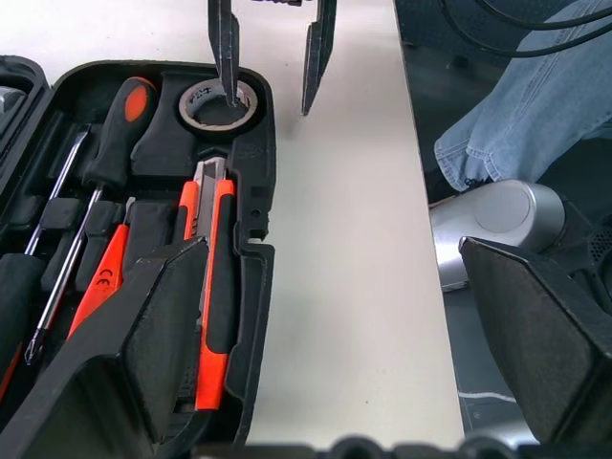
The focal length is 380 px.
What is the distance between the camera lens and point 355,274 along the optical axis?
20.3 cm

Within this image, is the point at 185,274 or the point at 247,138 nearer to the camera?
the point at 185,274

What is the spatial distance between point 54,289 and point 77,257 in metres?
0.018

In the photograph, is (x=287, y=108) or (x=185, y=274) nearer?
(x=185, y=274)

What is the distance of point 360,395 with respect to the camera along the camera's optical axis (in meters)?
0.172

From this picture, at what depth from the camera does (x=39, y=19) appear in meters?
0.310

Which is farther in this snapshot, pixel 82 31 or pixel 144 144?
pixel 82 31

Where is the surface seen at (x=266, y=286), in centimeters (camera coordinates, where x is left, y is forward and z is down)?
(1.8, 17.4, 2.5)

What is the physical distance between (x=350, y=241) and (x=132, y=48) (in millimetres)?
237

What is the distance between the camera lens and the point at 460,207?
0.422 m

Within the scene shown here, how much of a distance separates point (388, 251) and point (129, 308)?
166mm

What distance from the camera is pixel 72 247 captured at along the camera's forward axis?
18.4 cm

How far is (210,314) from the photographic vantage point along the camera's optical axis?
0.166 m

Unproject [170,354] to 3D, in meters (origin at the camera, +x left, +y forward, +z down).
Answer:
(0.027, 0.077, 0.025)

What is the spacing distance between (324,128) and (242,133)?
0.196 ft

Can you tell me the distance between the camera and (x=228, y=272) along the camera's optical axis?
7.04 inches

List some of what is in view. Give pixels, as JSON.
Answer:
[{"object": "utility knife", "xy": [207, 278]}]

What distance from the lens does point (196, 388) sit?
15.3 cm
